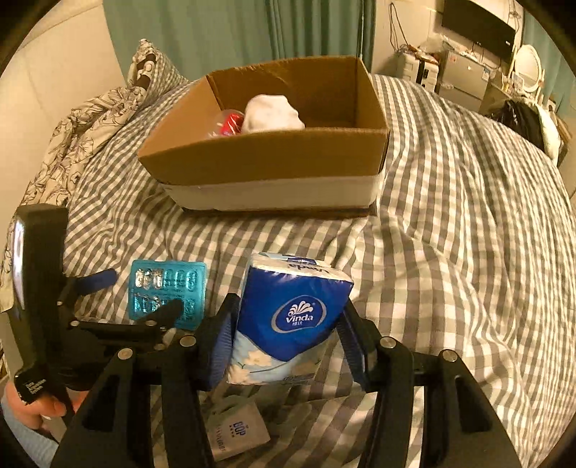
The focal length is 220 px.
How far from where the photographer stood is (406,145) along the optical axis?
259mm

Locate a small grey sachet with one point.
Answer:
[237,432]

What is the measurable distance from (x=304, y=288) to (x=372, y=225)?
14.6 centimetres

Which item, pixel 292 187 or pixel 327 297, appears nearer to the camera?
pixel 327 297

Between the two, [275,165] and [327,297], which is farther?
[275,165]

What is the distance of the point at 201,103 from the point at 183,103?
0.133ft

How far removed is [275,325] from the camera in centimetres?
9.2

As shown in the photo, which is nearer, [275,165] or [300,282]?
[300,282]

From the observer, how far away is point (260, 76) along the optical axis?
245mm

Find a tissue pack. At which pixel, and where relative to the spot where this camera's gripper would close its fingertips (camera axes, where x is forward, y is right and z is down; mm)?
[293, 320], offset (-36, 2, -2)

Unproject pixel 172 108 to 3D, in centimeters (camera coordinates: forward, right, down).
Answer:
(20.0, -13.4, -15.6)

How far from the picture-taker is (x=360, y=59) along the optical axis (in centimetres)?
19.6

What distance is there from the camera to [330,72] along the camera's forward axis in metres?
0.230

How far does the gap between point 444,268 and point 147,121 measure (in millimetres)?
588

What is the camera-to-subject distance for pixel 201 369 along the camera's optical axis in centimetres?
6.2

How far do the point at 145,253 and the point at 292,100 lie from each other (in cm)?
29.0

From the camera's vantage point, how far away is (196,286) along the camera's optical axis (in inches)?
8.15

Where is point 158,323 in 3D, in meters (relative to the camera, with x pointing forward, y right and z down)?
(0.136, -0.095, 0.061)

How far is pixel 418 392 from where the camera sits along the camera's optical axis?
89mm
